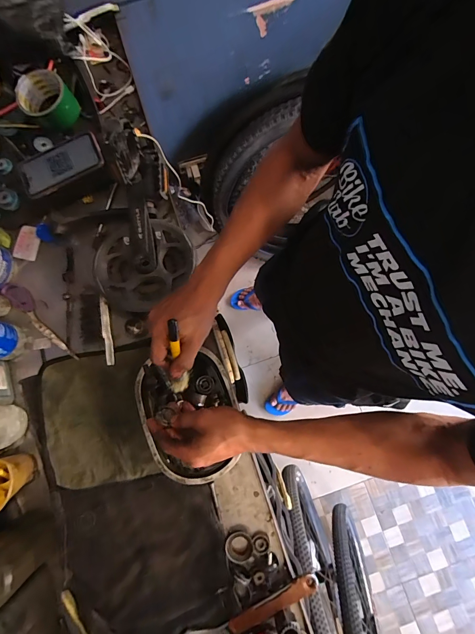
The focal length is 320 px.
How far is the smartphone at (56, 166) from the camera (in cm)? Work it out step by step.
Edge pixels: (24, 183), (99, 147)
Physical size parallel to the image plane ≈ 15.3 cm
Size in pixels = sqrt((99 - 24)^2 + (183 - 147)^2) = 83 px
Distance from the camera = focal length * physical size / size in pixels = 320 * 15.3 / 83 = 59.0 cm
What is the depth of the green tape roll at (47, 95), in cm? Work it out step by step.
Edge pixels: (16, 100), (77, 100)
Physical size parallel to the image plane ≈ 10.9 cm
Size in pixels = 77 - 16 = 61 px
Distance from the camera = focal length * physical size / size in pixels = 320 * 10.9 / 61 = 57.2 cm
